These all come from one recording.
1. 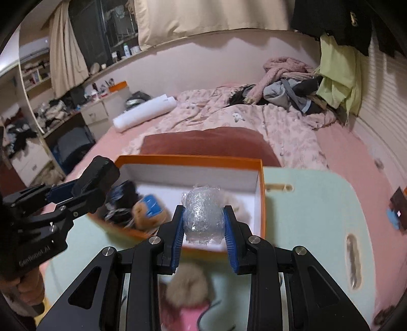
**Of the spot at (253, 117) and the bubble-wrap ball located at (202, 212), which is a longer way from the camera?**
The spot at (253, 117)

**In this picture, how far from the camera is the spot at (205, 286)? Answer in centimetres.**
12.8 centimeters

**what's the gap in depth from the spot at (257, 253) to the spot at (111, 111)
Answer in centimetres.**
126.6 centimeters

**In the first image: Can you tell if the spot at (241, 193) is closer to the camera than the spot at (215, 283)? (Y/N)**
N

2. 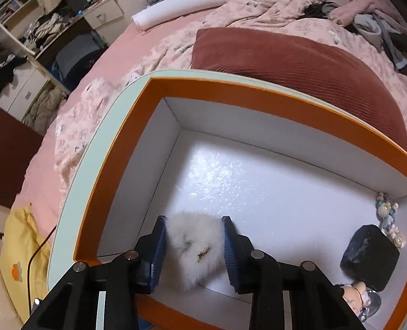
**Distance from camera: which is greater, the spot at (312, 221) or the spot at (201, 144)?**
The spot at (201, 144)

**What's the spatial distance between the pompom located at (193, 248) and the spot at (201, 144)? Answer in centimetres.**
8.0 centimeters

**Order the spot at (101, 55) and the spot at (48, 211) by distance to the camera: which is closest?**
The spot at (48, 211)

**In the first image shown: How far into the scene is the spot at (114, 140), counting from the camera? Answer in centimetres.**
92.5 centimeters

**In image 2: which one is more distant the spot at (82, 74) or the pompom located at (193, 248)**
The spot at (82, 74)

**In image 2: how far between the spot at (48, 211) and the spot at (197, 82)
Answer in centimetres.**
56.3 centimeters

